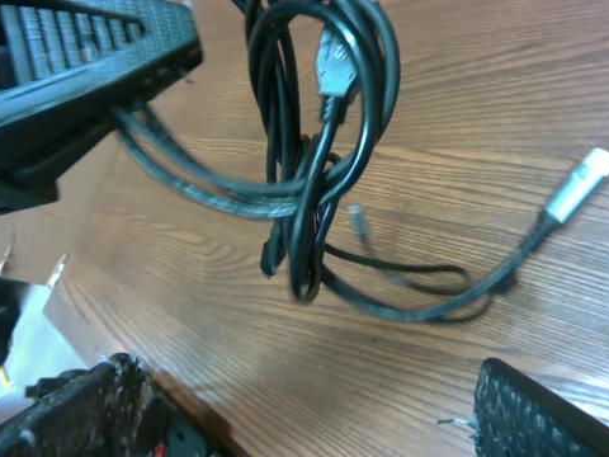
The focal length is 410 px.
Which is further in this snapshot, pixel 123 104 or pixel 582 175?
pixel 582 175

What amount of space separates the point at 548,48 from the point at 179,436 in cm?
54.6

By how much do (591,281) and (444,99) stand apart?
0.23 meters

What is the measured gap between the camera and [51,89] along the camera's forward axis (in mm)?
119

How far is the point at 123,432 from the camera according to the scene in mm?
84

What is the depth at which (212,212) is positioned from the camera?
622 mm

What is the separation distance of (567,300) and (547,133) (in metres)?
0.15

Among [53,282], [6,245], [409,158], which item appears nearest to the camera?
[409,158]

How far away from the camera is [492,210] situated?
35.6 cm

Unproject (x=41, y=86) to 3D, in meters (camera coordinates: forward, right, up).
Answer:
(0.118, -0.075, 0.040)

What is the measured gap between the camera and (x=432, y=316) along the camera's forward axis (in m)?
0.35

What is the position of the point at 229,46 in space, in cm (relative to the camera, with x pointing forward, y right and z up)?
(78.9, -14.4, 35.0)

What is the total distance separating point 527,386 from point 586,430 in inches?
0.60

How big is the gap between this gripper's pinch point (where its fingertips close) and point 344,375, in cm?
31.4

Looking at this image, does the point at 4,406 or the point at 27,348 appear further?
the point at 27,348

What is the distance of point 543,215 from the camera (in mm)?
328

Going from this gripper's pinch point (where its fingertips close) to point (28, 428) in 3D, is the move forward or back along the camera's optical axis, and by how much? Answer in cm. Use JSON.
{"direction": "back", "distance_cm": 3.1}

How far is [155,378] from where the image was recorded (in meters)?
0.57

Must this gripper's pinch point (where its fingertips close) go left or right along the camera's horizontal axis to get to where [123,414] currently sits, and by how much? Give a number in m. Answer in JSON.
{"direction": "left", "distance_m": 0.039}

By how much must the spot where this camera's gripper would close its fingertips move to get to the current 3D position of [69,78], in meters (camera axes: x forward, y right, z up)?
(0.026, -0.071, 0.078)

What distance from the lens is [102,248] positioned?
82.2 cm

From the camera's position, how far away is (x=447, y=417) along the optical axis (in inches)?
12.62

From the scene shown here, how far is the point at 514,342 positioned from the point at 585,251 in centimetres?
8.6

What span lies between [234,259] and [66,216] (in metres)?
0.56

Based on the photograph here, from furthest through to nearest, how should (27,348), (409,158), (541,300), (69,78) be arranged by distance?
(27,348) → (409,158) → (541,300) → (69,78)

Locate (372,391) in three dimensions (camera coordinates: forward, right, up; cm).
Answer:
(36.7, 6.1, -14.6)

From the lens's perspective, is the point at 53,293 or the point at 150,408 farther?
the point at 53,293
